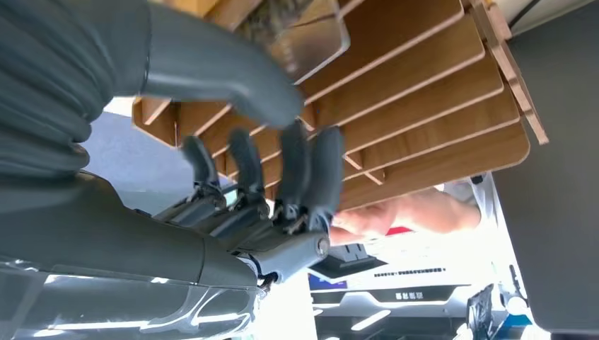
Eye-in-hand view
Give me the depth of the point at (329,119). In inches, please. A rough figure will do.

7 inches

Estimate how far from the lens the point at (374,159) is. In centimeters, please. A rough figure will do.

22 centimeters

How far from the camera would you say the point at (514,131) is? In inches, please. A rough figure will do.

7 inches

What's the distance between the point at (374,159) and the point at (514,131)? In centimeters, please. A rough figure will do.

9 centimeters

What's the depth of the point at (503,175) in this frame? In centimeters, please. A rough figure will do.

25 centimeters

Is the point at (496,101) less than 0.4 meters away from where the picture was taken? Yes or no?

yes

